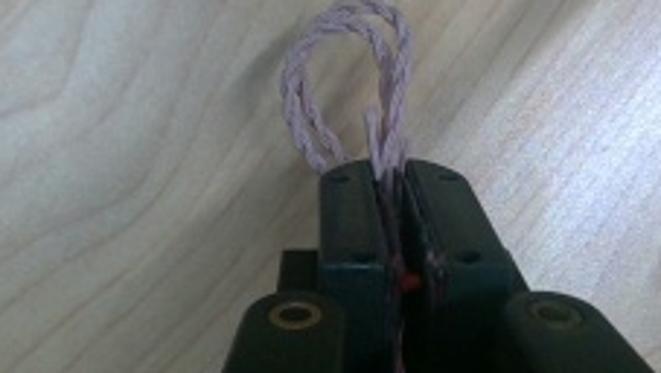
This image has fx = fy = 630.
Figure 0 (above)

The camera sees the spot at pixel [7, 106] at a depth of thirteen centimetres.
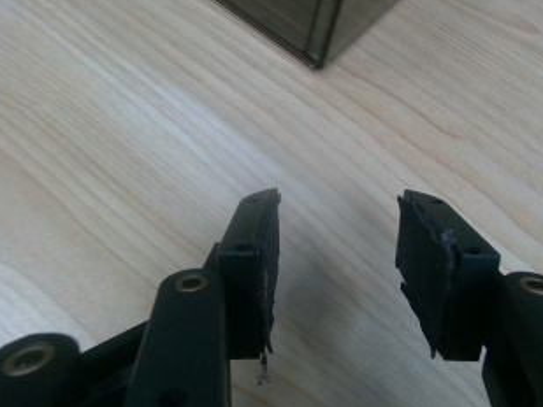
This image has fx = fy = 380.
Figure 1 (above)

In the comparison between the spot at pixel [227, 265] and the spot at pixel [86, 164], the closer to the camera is the spot at pixel [227, 265].
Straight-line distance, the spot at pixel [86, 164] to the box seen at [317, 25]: nine centimetres.
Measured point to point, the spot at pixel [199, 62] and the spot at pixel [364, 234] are nine centimetres apart.
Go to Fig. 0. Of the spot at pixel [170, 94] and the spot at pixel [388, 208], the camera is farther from the spot at pixel [170, 94].
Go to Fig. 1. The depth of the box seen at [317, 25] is fourteen centimetres.
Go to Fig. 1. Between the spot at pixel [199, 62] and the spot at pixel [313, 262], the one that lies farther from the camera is the spot at pixel [199, 62].
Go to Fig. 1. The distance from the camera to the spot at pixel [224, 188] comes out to thirteen centimetres.
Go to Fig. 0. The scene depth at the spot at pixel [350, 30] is twelve centimetres.
